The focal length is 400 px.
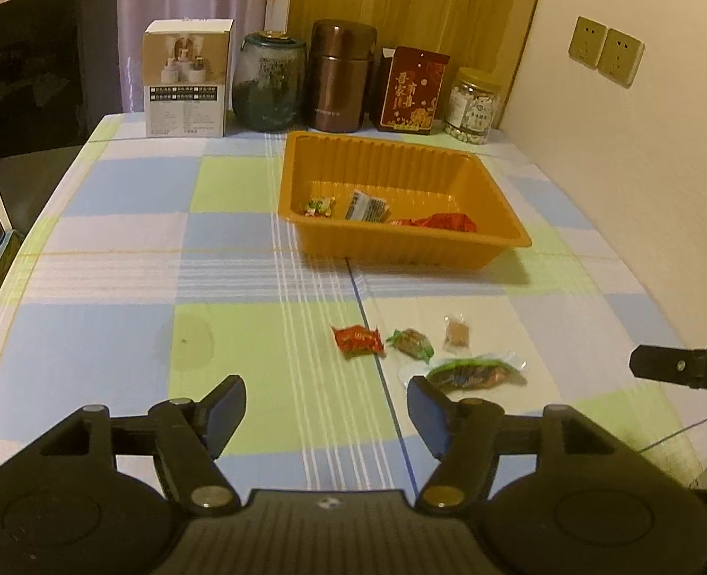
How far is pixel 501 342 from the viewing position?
38.3cm

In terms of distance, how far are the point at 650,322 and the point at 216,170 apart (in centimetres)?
66.3

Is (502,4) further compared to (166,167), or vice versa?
(502,4)

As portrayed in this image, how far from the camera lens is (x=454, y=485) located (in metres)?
0.07

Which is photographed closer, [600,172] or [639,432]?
[639,432]

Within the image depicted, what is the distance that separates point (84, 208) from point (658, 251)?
821 mm

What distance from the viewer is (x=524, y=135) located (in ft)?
2.52

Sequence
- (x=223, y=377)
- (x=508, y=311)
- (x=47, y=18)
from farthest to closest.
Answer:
(x=47, y=18)
(x=508, y=311)
(x=223, y=377)

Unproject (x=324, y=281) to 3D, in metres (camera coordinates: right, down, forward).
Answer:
(-0.029, -0.007, 0.405)

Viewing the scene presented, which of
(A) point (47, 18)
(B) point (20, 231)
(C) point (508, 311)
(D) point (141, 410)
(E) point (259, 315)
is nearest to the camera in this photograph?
(D) point (141, 410)

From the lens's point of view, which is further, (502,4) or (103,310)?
(502,4)

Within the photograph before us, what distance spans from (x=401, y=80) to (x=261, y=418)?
0.60 meters

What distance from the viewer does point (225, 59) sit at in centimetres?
50.1

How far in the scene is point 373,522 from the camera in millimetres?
55

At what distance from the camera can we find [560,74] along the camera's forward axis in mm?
626

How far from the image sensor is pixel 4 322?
0.28 m

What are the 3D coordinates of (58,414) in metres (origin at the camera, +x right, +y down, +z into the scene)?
(-0.233, 0.102, 0.239)

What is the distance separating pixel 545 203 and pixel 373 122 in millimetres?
357

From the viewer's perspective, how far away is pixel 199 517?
0.05 metres

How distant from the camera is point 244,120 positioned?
614mm

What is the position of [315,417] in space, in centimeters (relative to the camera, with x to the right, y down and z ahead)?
(-2.9, 10.1, 29.6)

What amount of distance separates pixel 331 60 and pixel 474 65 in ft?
1.12

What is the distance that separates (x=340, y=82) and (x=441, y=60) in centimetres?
18.9
